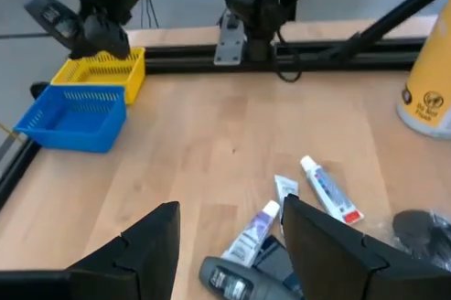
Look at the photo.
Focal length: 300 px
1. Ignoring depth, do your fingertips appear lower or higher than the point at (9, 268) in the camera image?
Higher.
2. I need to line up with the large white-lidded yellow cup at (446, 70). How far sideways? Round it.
28 centimetres right.
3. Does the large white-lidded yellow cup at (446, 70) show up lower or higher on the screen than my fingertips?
Higher.
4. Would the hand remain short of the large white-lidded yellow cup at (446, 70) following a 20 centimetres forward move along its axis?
Yes.
